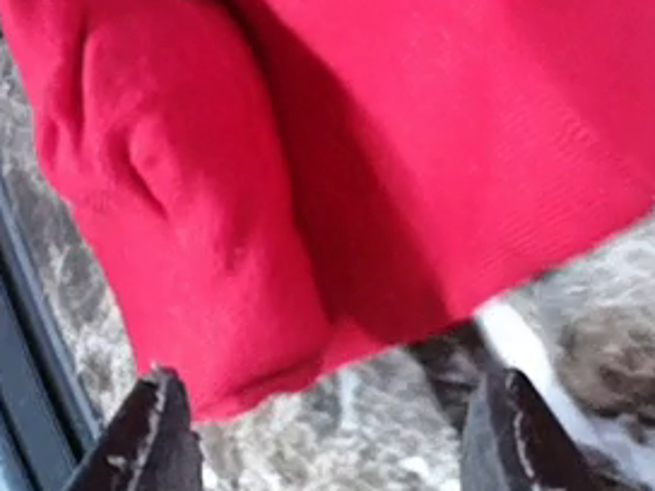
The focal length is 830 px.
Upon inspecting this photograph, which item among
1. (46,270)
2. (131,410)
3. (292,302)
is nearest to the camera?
(131,410)

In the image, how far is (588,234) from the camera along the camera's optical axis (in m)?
0.089

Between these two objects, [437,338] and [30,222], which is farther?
[30,222]

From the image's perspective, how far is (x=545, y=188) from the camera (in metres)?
0.088

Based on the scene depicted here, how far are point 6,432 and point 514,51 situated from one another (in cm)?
17.3

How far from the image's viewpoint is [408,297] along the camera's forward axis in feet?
0.343

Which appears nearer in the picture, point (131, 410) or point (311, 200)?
point (131, 410)

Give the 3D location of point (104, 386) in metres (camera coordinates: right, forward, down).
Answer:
(-0.046, 0.165, 0.030)

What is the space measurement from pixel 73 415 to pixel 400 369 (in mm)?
93

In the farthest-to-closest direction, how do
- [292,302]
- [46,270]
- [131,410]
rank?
1. [46,270]
2. [292,302]
3. [131,410]

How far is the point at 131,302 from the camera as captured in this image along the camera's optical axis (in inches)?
4.24

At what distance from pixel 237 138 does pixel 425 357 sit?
0.128 feet

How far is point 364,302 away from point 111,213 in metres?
0.034

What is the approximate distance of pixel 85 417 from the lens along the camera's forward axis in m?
0.173

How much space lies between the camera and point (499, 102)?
88mm

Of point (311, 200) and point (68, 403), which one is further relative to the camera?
point (68, 403)

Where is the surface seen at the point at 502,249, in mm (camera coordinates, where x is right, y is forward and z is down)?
(20, 94, 1)

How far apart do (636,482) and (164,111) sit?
7.3 centimetres

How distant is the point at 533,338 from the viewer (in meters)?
0.100

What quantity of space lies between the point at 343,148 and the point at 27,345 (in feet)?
0.383

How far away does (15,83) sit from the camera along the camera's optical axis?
171 mm

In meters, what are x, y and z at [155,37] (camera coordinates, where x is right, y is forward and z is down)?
(-0.022, 0.099, -0.026)

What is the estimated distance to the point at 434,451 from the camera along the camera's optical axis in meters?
0.113
